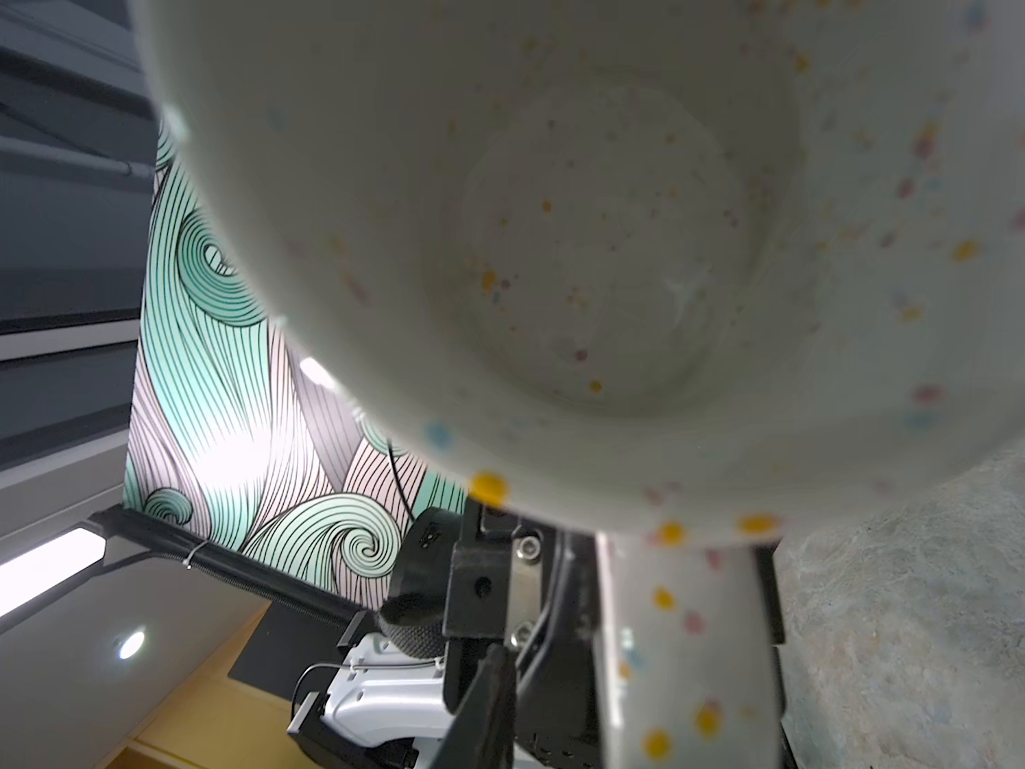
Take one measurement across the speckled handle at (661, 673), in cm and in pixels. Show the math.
Real size ~ 1.8 cm
Opposite edges: (598, 673), (775, 673)
Apparent size = 775 - 598 = 177 px
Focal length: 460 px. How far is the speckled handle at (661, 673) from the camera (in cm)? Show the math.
Depth = focal length * real size / apparent size = 460 * 1.8 / 177 = 4.7 cm
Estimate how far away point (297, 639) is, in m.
0.779
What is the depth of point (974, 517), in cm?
36.2
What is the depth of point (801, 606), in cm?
51.8
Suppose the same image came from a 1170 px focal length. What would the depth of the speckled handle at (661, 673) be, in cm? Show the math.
Depth = focal length * real size / apparent size = 1170 * 1.8 / 177 = 11.9 cm
